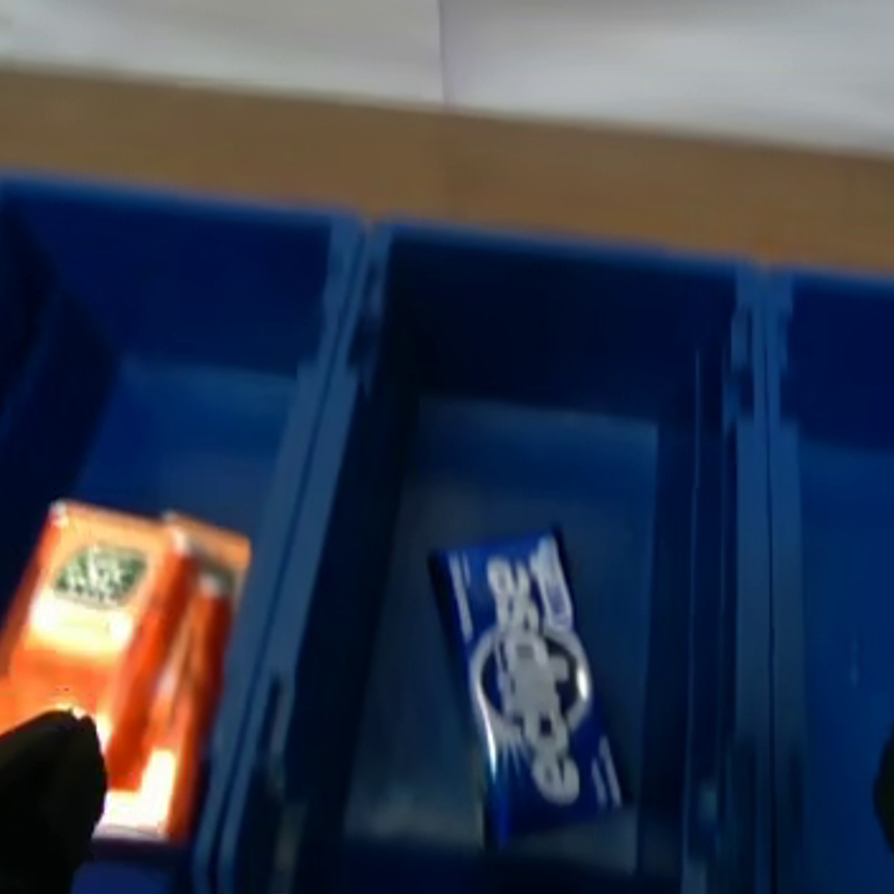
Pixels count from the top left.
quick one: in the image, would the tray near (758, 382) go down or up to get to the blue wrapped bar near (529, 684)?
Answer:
down
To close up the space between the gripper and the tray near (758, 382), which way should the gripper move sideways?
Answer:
right
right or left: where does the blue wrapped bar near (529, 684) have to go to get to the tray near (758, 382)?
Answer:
right
